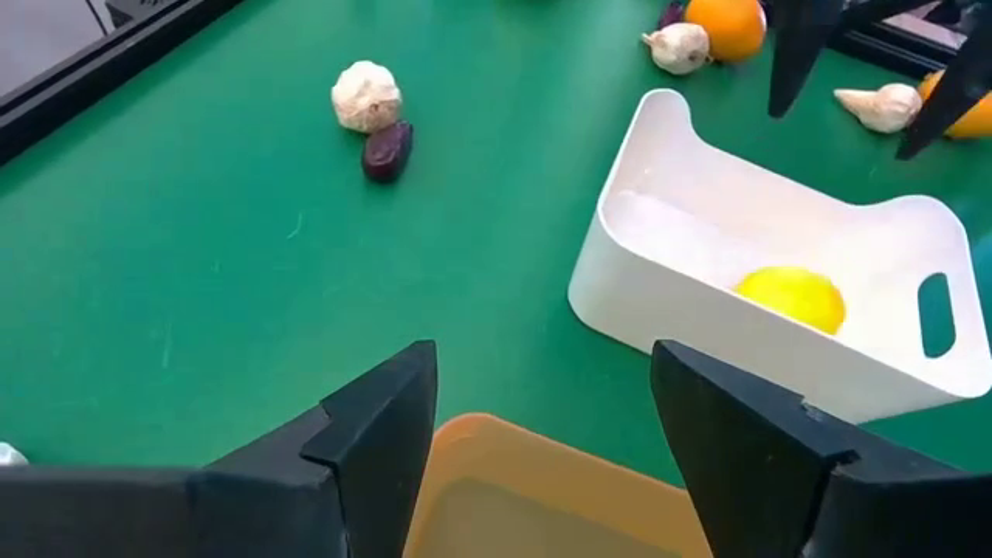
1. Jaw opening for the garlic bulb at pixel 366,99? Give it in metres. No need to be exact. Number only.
0.04
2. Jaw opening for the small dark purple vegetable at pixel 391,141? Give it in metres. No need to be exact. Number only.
0.03
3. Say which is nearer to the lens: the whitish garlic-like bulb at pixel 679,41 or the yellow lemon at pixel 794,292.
yellow lemon
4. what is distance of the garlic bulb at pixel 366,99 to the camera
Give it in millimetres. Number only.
322
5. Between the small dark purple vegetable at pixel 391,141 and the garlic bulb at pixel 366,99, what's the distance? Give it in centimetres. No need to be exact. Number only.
3
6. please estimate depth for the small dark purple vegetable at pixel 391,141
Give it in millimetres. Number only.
322
